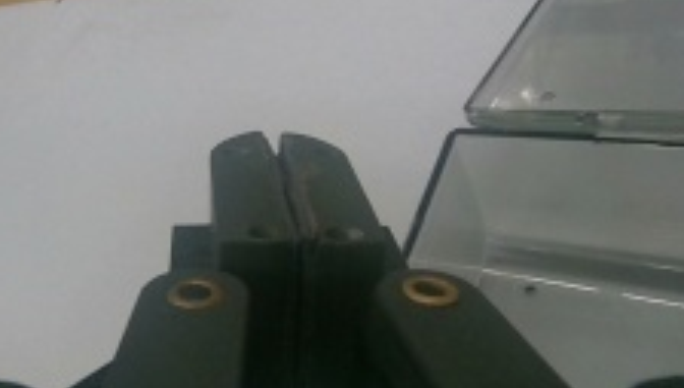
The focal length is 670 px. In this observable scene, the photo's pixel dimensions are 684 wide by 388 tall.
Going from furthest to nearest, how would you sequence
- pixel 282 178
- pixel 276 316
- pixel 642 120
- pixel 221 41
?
pixel 221 41 > pixel 642 120 > pixel 282 178 > pixel 276 316

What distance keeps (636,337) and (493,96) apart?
0.065 metres

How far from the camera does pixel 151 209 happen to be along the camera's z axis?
0.257 metres

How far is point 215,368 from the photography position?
0.204 ft

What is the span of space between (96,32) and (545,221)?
0.288m

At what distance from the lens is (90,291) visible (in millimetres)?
241

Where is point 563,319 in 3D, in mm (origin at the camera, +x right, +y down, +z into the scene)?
(53, 31, 174)

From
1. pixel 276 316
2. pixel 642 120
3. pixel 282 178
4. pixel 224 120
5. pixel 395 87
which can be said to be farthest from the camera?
pixel 224 120

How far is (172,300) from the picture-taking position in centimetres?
7.3

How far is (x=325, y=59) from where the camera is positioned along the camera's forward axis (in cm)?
27.2

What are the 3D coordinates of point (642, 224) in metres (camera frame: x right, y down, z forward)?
(0.070, 0.007, 0.171)

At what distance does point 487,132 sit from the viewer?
16.3 cm

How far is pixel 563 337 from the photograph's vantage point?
0.171m

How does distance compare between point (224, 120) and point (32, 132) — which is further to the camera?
point (32, 132)

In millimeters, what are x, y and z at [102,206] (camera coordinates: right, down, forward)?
(-102, 5, 270)

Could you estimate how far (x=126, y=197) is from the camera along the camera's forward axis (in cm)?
26.8

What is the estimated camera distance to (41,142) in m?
0.320

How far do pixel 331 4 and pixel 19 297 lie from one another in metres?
0.181

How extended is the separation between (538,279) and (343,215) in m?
0.106

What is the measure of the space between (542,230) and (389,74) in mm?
94

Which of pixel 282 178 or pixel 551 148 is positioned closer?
pixel 282 178

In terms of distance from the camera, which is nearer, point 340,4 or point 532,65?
point 532,65

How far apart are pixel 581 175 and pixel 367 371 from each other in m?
0.099
